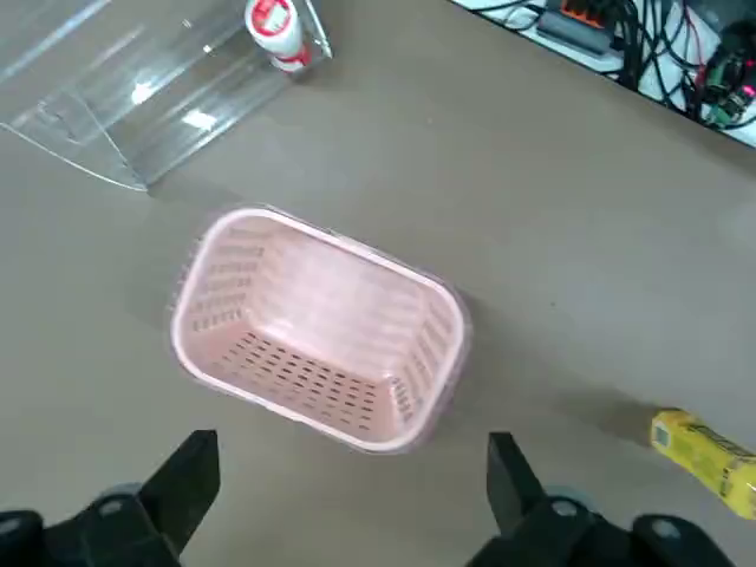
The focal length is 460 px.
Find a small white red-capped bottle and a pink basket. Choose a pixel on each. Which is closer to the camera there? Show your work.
Small white red-capped bottle: pixel (274, 24), depth ≈ 48.6 cm
Pink basket: pixel (298, 321), depth ≈ 64.3 cm
Comparison: 48.6 < 64.3
Closer to the camera: small white red-capped bottle
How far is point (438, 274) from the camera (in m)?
0.636
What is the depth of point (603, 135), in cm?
61.1
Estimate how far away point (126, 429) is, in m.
0.671
